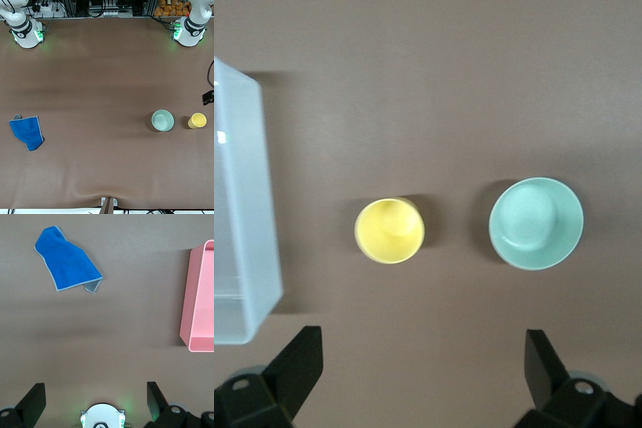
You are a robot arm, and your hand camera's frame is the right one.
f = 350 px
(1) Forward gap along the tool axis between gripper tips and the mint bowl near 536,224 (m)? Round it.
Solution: 0.32 meters
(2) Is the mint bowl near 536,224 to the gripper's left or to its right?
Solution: right
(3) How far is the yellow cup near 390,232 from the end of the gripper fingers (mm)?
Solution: 319 millimeters
